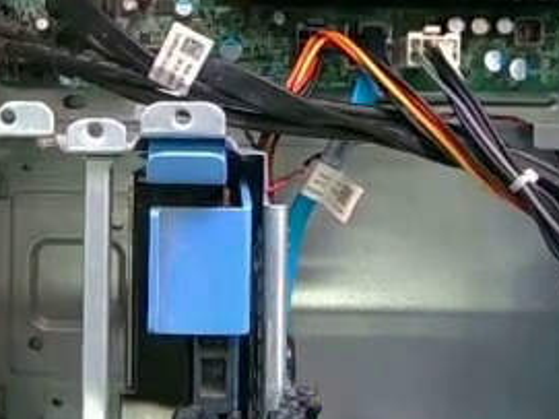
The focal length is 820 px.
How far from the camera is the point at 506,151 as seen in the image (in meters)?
0.260

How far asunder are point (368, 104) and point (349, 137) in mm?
13

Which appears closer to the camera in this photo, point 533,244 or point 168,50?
point 168,50

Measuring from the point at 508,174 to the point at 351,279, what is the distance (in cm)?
9.4

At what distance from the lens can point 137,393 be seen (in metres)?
0.176

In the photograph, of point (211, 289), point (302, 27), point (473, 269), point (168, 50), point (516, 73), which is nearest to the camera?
point (211, 289)

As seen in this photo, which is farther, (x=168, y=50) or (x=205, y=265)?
(x=168, y=50)

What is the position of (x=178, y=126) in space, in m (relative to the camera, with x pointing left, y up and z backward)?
(0.021, 0.017, -0.164)

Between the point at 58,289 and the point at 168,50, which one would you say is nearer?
the point at 168,50

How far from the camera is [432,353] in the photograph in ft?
1.111

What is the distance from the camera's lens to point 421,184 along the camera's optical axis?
332 mm

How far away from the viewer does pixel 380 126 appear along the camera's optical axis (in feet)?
0.845

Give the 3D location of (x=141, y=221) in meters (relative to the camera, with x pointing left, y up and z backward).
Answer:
(0.029, -0.003, -0.171)

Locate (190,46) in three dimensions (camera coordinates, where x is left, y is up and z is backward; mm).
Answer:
(25, 47, -230)

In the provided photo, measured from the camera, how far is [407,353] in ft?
1.108

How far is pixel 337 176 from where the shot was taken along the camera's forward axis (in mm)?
275

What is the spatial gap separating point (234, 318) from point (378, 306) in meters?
0.174

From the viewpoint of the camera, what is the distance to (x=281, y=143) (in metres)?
0.273

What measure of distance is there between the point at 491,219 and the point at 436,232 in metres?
0.023

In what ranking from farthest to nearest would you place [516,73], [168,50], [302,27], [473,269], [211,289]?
[473,269]
[516,73]
[302,27]
[168,50]
[211,289]

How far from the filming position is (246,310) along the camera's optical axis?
171mm

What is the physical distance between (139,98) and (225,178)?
0.288ft

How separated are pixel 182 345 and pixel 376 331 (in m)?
0.172
